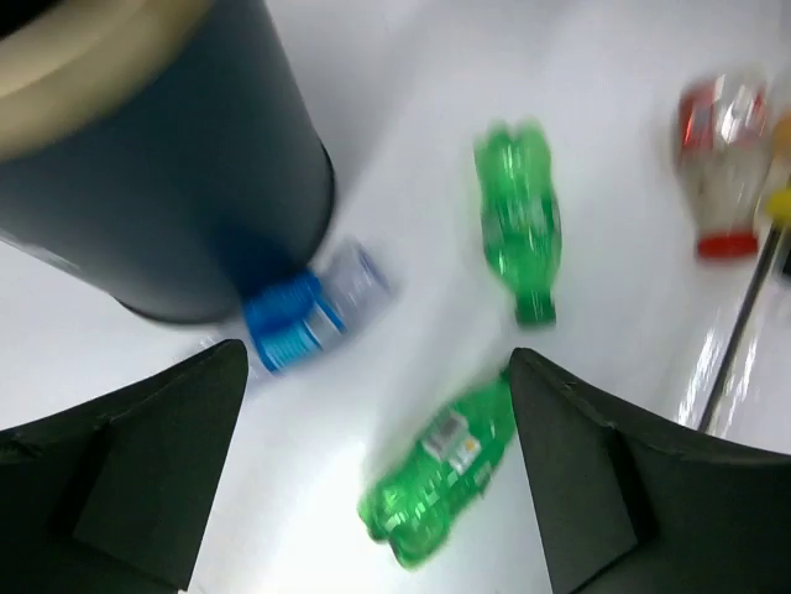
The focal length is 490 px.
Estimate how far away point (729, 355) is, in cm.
37.3
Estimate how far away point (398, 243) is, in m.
0.421
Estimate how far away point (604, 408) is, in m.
0.093
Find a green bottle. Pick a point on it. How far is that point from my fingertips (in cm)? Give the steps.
Where the fingertips would meet: pixel (375, 356), depth ≈ 14.9 cm
Green bottle: pixel (410, 507), depth ≈ 30.7 cm
Ahead = object depth - fingertip depth = 30.7 - 14.9 = 15.8 cm
Right of the fingertips ≈ 1.6 cm
Down from the fingertips ≈ 11.4 cm
Distance = sqrt(ahead^2 + right^2 + down^2) = sqrt(15.8^2 + 1.6^2 + 11.4^2) = 19.5 cm
